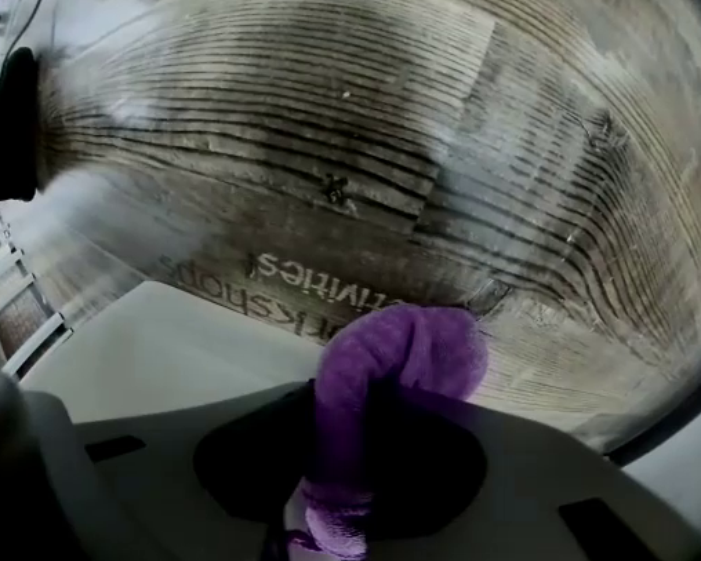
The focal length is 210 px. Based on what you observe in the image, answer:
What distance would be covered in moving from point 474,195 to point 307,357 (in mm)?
131

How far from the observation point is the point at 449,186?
0.236ft

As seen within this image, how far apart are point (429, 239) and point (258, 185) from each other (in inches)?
3.09

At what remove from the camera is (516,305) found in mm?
94

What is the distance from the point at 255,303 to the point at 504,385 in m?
0.19

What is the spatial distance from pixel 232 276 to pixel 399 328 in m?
0.10

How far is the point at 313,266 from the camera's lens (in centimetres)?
10.2

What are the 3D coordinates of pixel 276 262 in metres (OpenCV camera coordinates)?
(-0.038, -0.009, 0.105)

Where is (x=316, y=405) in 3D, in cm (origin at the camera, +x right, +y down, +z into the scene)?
(-1.5, 5.8, 8.6)

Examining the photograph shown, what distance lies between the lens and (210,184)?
0.280ft

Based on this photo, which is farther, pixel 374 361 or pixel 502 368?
pixel 502 368

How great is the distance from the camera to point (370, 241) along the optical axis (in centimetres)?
9.0

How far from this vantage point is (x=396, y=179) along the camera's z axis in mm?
74

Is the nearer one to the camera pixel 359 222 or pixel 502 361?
pixel 359 222

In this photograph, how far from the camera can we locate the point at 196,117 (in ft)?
0.22

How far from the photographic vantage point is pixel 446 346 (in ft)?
0.34
